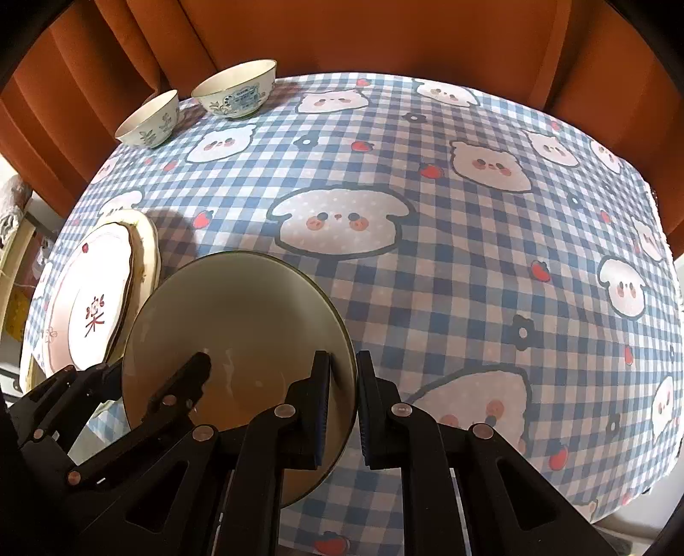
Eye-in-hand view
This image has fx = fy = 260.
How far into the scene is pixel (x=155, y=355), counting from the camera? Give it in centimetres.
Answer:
12.0
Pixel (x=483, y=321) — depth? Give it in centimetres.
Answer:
17.1
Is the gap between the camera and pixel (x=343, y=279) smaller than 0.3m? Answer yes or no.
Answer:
yes
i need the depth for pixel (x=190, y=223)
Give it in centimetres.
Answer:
22.7
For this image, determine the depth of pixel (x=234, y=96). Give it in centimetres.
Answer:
23.5
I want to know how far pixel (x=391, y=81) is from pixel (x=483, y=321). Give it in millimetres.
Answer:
380
